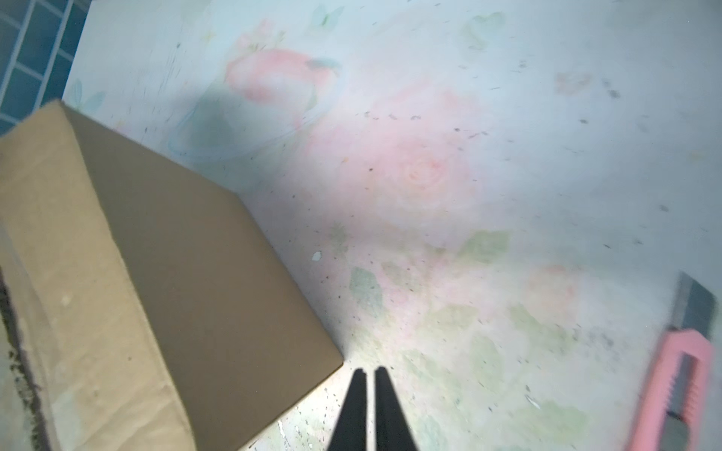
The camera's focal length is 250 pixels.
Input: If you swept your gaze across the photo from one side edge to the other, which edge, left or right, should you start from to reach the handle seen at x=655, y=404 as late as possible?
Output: left
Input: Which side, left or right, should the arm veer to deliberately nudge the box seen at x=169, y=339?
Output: left
